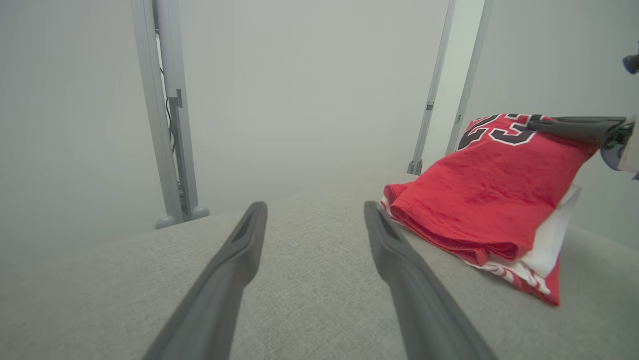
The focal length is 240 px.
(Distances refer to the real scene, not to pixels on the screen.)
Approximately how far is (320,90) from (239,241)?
65.3cm

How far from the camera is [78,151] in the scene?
1.249 feet

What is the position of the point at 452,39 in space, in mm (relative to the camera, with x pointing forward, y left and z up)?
(923, -514, 593)

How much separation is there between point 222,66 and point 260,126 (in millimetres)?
149

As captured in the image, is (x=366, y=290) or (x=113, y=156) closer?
(x=366, y=290)

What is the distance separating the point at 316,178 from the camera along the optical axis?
77.2 cm

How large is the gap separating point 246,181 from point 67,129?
1.104 feet

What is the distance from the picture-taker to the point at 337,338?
0.154m

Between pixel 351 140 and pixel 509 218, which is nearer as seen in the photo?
pixel 509 218

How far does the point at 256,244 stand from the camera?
0.085m

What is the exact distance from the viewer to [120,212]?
0.450 meters

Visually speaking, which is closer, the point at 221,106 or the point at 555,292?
the point at 555,292

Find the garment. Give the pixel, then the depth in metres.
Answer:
(488,185), 0.262 metres

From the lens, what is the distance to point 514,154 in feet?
0.822

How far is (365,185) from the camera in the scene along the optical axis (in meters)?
0.450

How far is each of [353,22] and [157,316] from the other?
76.3cm

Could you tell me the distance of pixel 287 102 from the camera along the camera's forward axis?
610mm

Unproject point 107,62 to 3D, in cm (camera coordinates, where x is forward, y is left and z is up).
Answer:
(37.0, 33.7, 20.7)
